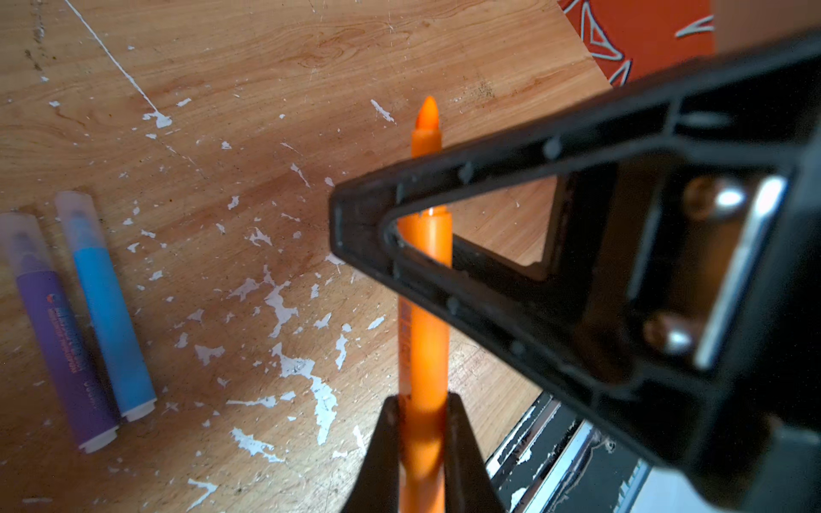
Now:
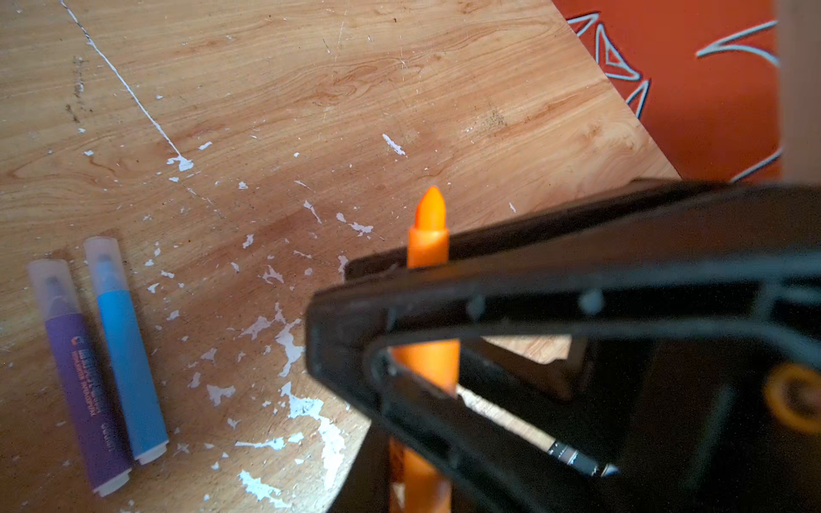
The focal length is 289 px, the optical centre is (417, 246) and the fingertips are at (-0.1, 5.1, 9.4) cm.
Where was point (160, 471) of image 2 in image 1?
[149, 429]
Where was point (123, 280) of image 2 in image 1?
[101, 238]
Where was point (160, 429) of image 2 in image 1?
[147, 388]
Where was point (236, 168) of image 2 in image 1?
[218, 127]
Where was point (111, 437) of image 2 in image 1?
[96, 395]
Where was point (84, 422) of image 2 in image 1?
[64, 380]
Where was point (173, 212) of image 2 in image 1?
[151, 170]
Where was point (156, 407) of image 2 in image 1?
[142, 365]
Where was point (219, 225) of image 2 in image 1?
[202, 185]
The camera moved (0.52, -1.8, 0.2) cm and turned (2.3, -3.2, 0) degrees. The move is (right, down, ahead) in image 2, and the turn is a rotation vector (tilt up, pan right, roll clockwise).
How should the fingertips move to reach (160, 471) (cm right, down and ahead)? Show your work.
Match in image 1: (149, 429)
Lens distortion: small, but non-square pixels can throw off triangulation
Depth ≈ 17.4 cm
Right of the camera ≈ -15.5 cm
Down from the camera ≈ 12.7 cm
Offset = (right, down, depth) - fingertips = (-15.5, 12.7, 17.4) - (-0.1, 5.1, 9.4) = (-15.4, 7.6, 8.0) cm
Between the fingers? no
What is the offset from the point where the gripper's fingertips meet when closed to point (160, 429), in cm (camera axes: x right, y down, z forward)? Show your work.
Match in image 1: (147, 388)
Lens distortion: small, but non-square pixels can throw off triangulation
Depth ≈ 17.3 cm
Right of the camera ≈ -15.5 cm
Down from the camera ≈ 10.3 cm
Offset = (right, down, depth) - fingertips = (-15.5, 10.3, 17.3) - (-0.1, 5.1, 9.4) = (-15.4, 5.2, 7.9) cm
Between the fingers? no
